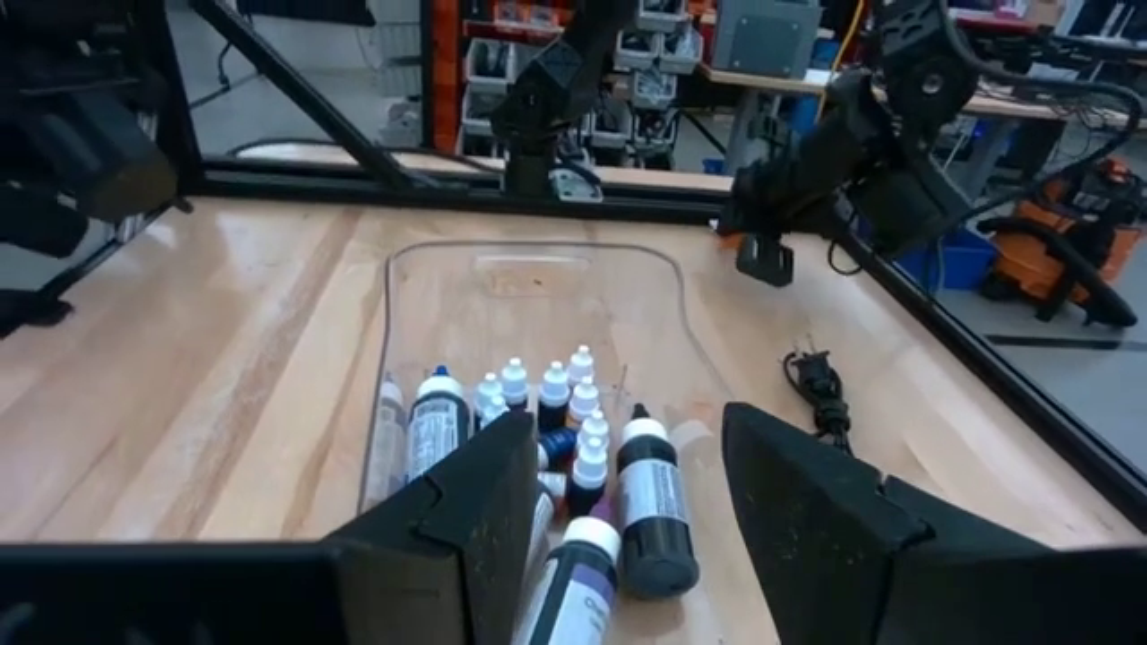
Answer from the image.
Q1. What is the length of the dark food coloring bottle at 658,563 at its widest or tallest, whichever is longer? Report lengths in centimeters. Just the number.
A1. 9.4

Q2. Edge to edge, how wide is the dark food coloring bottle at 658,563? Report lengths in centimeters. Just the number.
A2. 2.9

